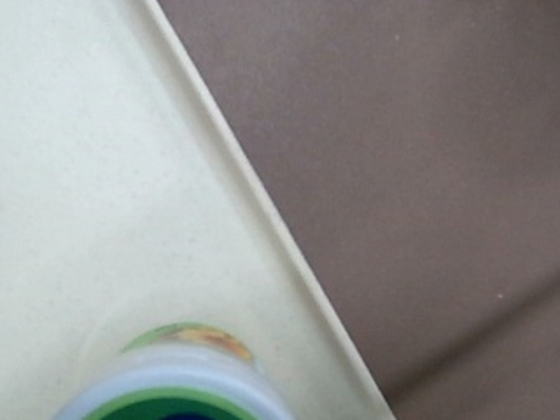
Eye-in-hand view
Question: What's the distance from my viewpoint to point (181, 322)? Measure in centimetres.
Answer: 20.4

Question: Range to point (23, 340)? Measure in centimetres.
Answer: 19.8

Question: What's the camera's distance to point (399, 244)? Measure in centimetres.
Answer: 21.8

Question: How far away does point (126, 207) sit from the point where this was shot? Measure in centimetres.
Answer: 20.5

